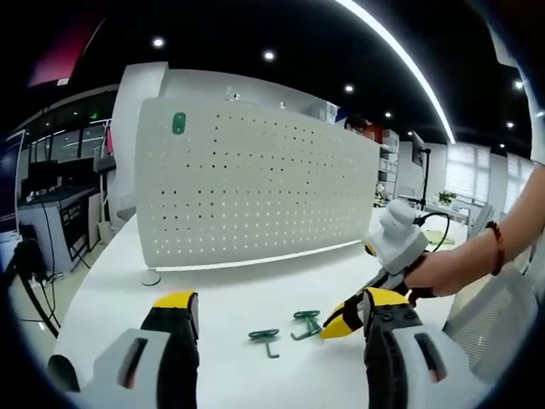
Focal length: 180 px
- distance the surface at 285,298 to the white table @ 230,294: 107 millimetres
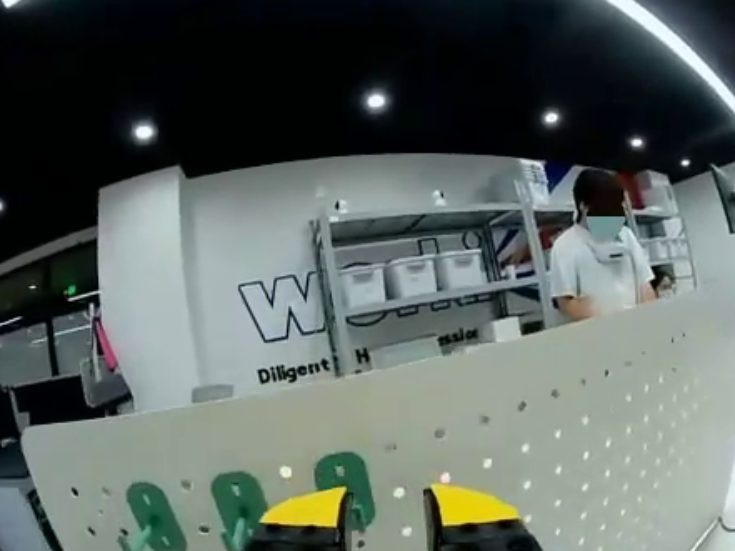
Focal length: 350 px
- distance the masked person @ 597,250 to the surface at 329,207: 1537 millimetres
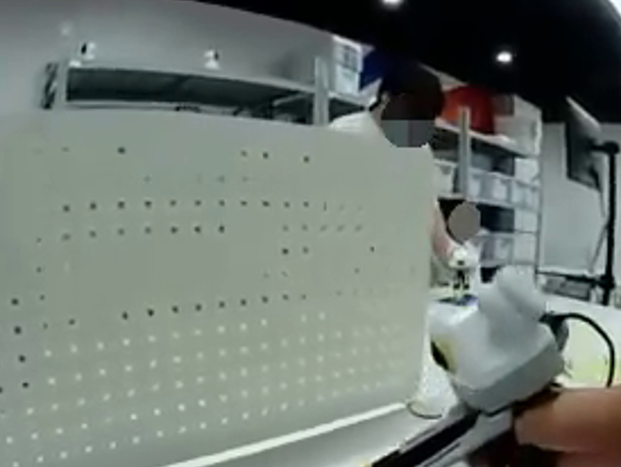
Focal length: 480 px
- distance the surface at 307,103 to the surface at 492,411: 3135 millimetres
